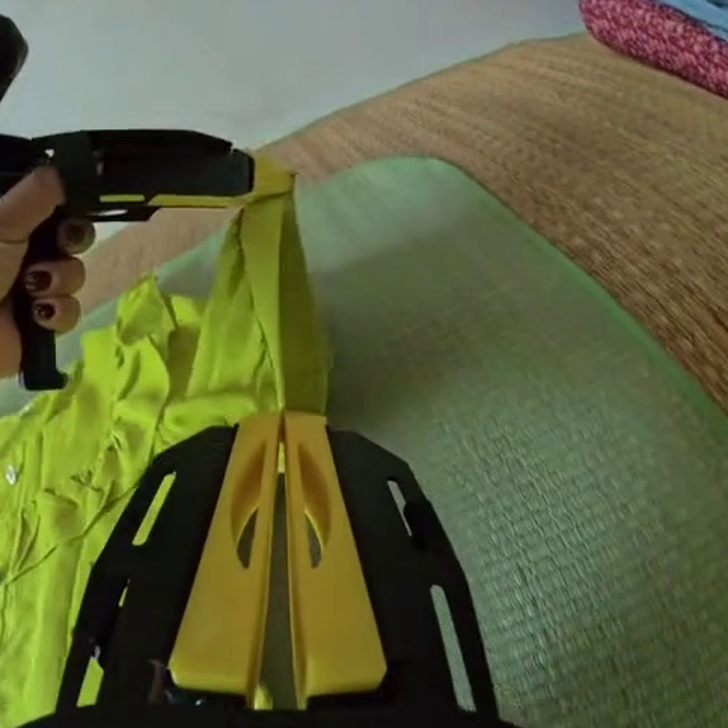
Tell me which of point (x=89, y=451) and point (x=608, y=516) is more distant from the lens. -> point (x=89, y=451)
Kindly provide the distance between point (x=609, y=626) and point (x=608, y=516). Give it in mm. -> 49
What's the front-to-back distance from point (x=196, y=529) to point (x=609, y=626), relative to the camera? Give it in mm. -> 68
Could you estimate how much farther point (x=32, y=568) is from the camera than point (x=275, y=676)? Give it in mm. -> 82
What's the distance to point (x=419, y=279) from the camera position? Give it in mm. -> 313
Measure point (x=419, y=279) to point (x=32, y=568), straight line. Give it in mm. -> 384
